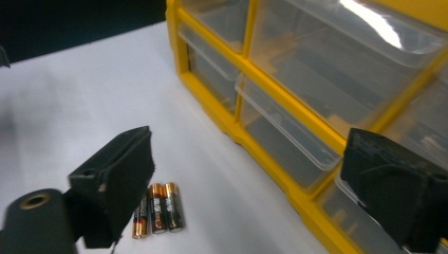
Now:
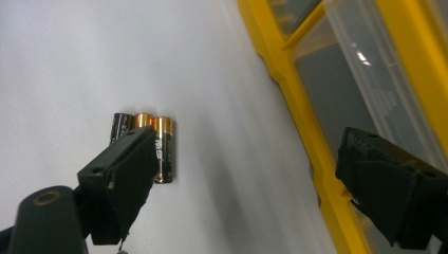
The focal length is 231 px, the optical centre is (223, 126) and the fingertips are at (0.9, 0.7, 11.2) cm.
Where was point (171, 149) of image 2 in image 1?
[177, 203]
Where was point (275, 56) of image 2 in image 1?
[232, 128]
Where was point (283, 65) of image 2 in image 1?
[239, 131]
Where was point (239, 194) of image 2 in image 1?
[236, 227]
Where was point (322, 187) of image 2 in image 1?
[292, 199]
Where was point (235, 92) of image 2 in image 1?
[214, 158]
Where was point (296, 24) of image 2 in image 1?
[234, 106]
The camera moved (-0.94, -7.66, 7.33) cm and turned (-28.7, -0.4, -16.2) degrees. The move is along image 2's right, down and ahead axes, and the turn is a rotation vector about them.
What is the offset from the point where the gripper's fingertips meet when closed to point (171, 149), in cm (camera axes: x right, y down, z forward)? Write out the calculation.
Match in image 1: (177, 203)
Lens distortion: small
Corrected for the turn = (177, 203) rotated by (28.7, 0.4, 16.2) degrees = (177, 70)
Shift in y = 70 - 149 = -79 px
Pixels from centre = 70 - 126 = -56 px
Depth = (focal length × move down - pixels from centre × move ahead) / shift = (231 × (-7.66) - (-56) × 7.33) / (-79) = (-1769.46 - (-410.48)) / (-79) = -1358.98 / (-79) = 17.2 cm
Right of the camera = (x - centre x) × depth / focal length = (171 - 223) × 17.2 / 231 = -3.9 cm
Down from the camera = (y - centre y) × depth / focal length = (149 - 126) × 17.2 / 231 = 1.7 cm
Offset = (right, down, depth) - fingertips = (-3.9, 1.7, 17.2) - (0.9, 0.7, 11.2) = (-4.8, 1.0, 6.0) cm
Would closing now pinch that exact spot? no
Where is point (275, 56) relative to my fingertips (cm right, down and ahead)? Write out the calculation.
Match in image 1: (232, 128)
Lens distortion: small
Corrected for the turn = (232, 128) rotated by (28.7, 0.4, 16.2) degrees = (252, 7)
Shift in y = 7 - 56 = -49 px
Pixels from centre = 7 - 126 = -119 px
Depth = (focal length × move down - pixels from centre × move ahead) / shift = (231 × (-7.66) - (-119) × 7.33) / (-49) = (-1769.46 - (-872.27)) / (-49) = -897.19 / (-49) = 18.3 cm
Right of the camera = (x - centre x) × depth / focal length = (275 - 223) × 18.3 / 231 = 4.1 cm
Down from the camera = (y - centre y) × depth / focal length = (56 - 126) × 18.3 / 231 = -5.5 cm
Offset = (right, down, depth) - fingertips = (4.1, -5.5, 18.3) - (0.9, 0.7, 11.2) = (3.2, -6.2, 7.1) cm
Would closing now pinch that exact spot? no
